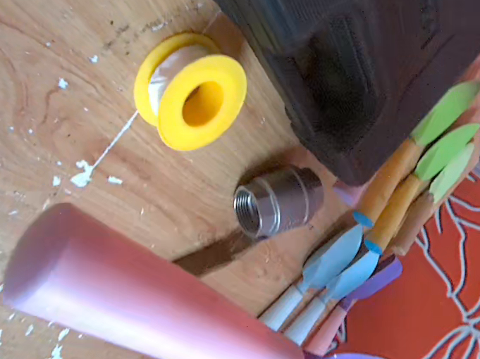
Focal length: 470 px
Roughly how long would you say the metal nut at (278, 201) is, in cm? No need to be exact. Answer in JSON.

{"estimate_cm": 7}

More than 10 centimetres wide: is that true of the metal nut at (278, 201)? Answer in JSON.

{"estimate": false}

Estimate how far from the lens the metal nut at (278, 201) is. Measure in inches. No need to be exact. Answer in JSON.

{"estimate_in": 14}

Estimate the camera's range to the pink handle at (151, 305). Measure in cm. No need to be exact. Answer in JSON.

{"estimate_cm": 14}

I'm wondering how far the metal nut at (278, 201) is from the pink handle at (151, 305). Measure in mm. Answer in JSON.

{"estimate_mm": 213}

